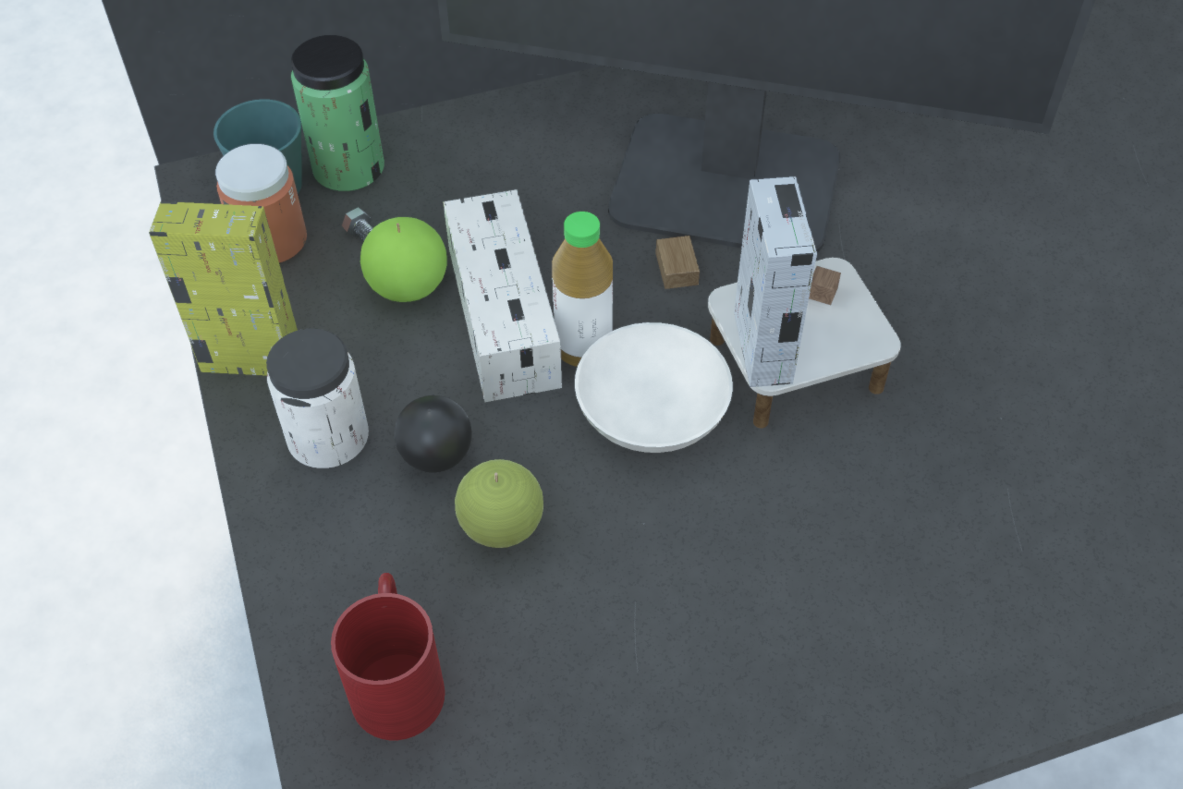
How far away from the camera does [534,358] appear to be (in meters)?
1.20

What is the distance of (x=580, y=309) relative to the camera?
3.904ft

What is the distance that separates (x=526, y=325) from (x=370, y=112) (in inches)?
12.06

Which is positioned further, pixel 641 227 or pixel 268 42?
pixel 268 42

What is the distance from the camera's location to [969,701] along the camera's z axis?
1.05 meters

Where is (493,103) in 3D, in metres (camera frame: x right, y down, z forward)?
(-0.108, -0.318, 1.478)

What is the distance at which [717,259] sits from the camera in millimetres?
1336

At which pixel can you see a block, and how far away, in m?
(677, 262), 1.305 m

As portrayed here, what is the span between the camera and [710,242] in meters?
1.35

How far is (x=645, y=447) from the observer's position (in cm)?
115.1

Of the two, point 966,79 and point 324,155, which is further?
point 324,155

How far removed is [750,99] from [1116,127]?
433mm

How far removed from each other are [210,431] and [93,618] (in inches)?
37.94

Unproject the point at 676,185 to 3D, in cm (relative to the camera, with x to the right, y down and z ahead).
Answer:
(8.7, -21.4, 138.6)

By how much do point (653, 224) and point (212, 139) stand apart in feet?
2.03

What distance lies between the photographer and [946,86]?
123.2cm

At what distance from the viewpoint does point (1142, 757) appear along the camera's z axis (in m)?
1.89

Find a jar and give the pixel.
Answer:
(317, 397)
